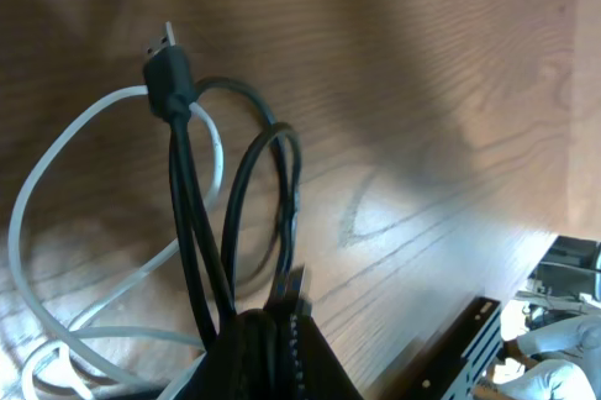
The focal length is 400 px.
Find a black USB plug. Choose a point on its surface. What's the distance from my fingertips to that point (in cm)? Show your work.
Where the fingertips would meet: at (266, 338), depth ~ 9.5 cm
Black USB plug: at (167, 68), depth ~ 12.3 cm
Forward = object depth - fingertip depth = 12.3 - 9.5 = 2.8 cm
Right of the fingertips ~ -3.1 cm
Down from the fingertips ~ -7.3 cm
Straight-line distance = sqrt(forward**2 + right**2 + down**2) = sqrt(2.8**2 + (-3.1)**2 + (-7.3)**2) = 8.4 cm
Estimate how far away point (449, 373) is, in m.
0.357
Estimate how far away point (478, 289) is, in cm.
44.9
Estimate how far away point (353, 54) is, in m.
0.250
